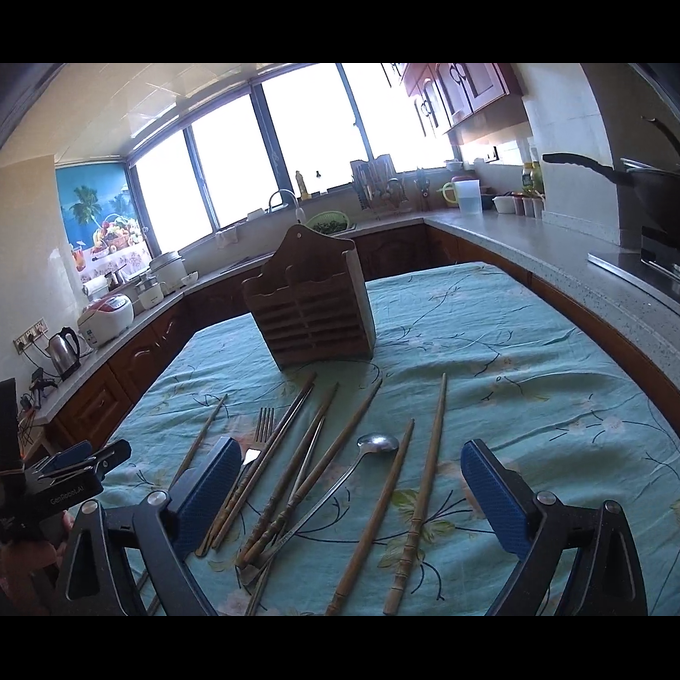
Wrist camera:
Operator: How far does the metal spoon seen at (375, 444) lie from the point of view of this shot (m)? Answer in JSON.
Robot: {"estimate_m": 0.215}
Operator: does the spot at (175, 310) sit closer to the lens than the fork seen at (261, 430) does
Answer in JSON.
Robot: {"estimate": false}
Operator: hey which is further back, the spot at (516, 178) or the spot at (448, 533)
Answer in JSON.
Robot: {"estimate": "spot at (516, 178)"}
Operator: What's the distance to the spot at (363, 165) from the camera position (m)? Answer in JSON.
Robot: {"estimate_m": 1.549}
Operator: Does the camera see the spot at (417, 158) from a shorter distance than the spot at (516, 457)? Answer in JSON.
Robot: {"estimate": false}
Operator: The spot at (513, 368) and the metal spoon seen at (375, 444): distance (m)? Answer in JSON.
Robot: {"estimate_m": 0.163}
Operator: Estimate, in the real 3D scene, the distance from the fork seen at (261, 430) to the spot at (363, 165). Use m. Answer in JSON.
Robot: {"estimate_m": 1.788}
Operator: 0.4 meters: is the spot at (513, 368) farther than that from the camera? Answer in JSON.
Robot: {"estimate": false}
